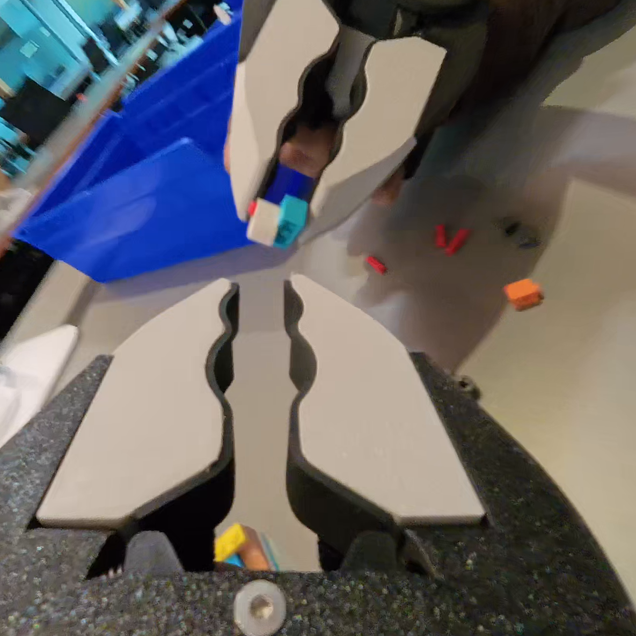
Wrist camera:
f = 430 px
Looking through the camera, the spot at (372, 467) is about 72 mm away.
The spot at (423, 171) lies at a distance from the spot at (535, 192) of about 76 mm.
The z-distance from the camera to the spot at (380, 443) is 77 mm.
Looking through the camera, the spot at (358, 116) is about 156 mm away.
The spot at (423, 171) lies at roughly 288 mm from the camera.
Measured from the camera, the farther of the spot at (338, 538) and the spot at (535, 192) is the spot at (535, 192).
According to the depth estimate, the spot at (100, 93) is 2467 mm from the camera.
